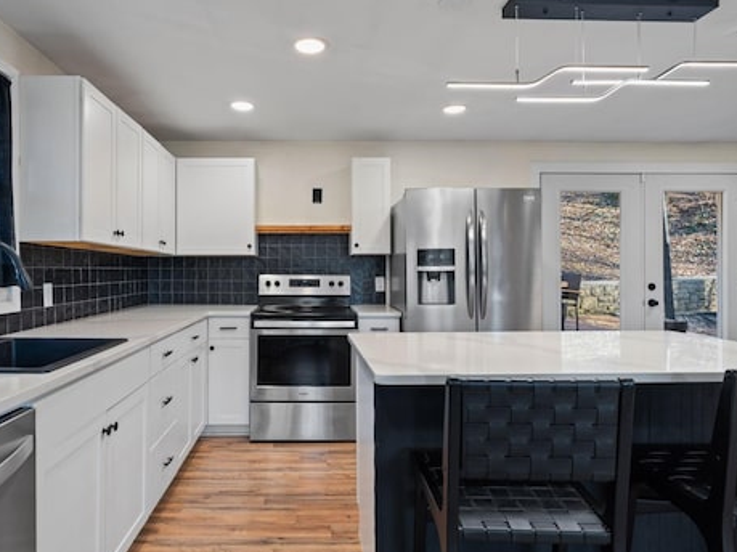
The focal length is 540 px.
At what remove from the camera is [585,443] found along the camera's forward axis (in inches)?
53.4

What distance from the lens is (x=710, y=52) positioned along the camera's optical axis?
3035mm

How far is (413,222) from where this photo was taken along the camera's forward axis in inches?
150

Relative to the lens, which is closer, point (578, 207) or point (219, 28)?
point (219, 28)

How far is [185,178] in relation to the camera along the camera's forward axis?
13.3 ft

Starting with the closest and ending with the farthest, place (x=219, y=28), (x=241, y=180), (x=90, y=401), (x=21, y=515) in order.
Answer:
1. (x=21, y=515)
2. (x=90, y=401)
3. (x=219, y=28)
4. (x=241, y=180)

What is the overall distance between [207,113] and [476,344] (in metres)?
2.58

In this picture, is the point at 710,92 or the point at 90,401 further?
the point at 710,92

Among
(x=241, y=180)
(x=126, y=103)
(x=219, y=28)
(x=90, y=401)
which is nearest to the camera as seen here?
(x=90, y=401)

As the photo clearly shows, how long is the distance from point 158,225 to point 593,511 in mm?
3098

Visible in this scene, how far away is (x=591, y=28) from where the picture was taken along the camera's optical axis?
267 cm

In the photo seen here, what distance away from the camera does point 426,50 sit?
2821 millimetres

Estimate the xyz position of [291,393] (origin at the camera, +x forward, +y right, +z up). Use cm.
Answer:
(368, -55, -83)

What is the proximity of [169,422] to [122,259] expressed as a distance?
5.51ft

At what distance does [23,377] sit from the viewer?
1.34 m

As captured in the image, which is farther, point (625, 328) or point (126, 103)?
point (625, 328)

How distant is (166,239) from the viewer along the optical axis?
378 cm

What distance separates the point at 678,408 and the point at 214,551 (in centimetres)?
187

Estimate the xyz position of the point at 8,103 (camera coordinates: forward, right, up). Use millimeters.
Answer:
(2231, -1576, 757)

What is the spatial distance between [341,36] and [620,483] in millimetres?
2191

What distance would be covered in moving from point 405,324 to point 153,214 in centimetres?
188

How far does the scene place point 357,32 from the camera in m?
2.58

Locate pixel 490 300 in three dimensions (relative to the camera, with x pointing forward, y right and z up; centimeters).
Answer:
(383, 83, -18)
